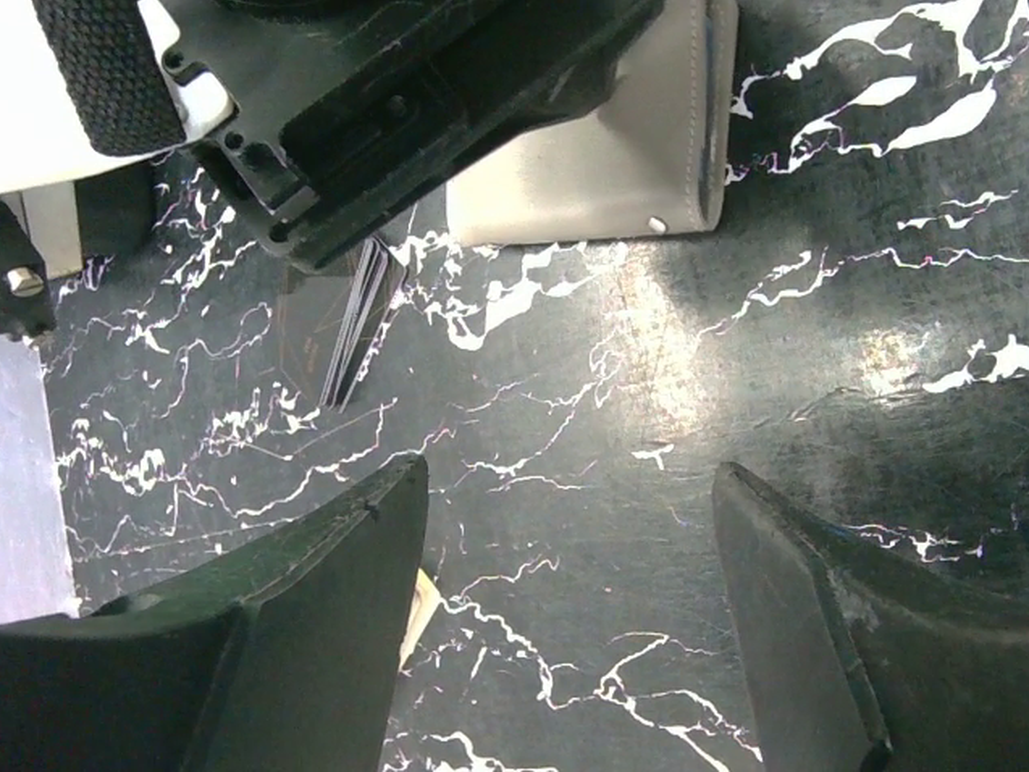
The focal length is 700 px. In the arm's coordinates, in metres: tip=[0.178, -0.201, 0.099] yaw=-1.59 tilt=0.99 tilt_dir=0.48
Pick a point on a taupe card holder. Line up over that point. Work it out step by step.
Taupe card holder: at (611, 175)
Spot straight below the gripper: (731, 435)
Offset right in the picture: about -0.036 m
Offset up in the picture: about 0.083 m
Picture right, in the arm's axes = (cos(yaw), sin(yaw)) = (cos(-1.59), sin(-1.59)) = (-0.019, -1.000)
Picture up, in the arm's axes = (-sin(yaw), cos(yaw)) = (1.000, -0.019)
Move = offset right * picture right + offset up * picture up = -0.036 * (-0.019, -1.000) + 0.083 * (1.000, -0.019) = (0.084, 0.034) m
Target = tip + move = (0.178, -0.201) + (0.084, 0.034) = (0.262, -0.167) m
Distance to move = sqrt(0.084^2 + 0.034^2) = 0.091 m
Already lined up (within 0.02 m)? 0.091 >= 0.02, so no
